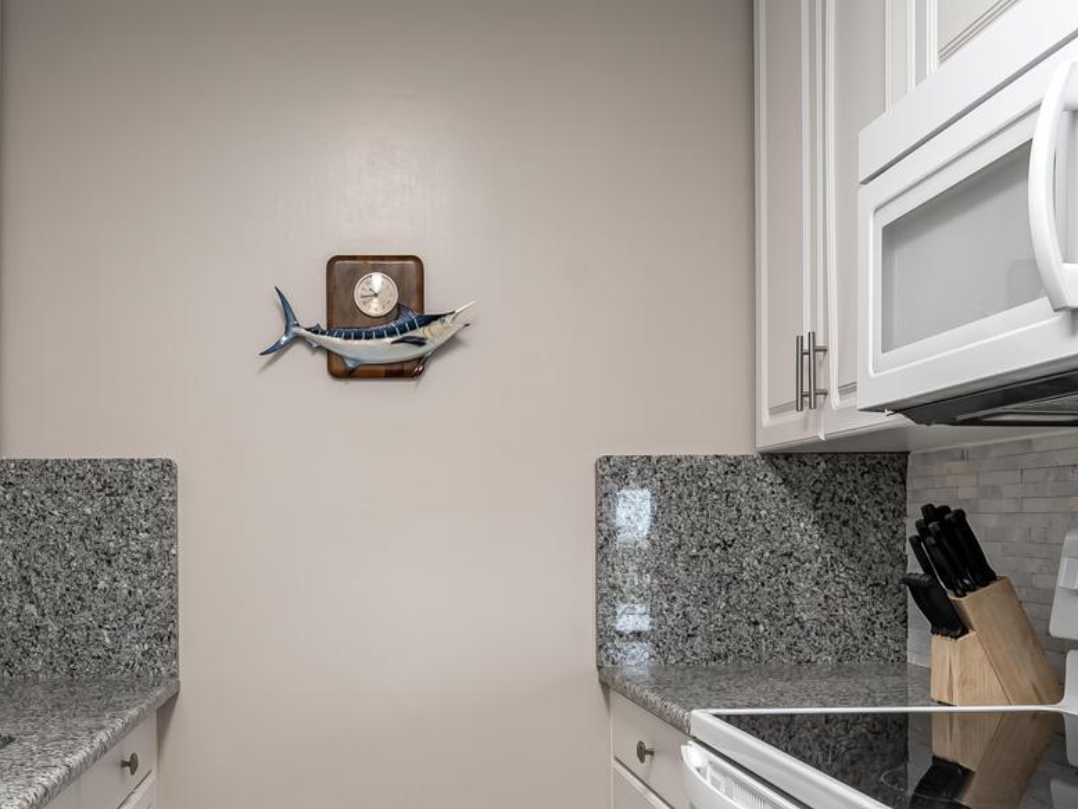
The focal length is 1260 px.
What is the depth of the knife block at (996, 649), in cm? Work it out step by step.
Edges: (930, 683), (1062, 683)
Physical size ≈ 21.9 cm
Size in pixels = 1062 − 930 = 132 px
Depth = focal length × physical size / size in pixels = 1260 × 21.9 / 132 = 209.0 cm
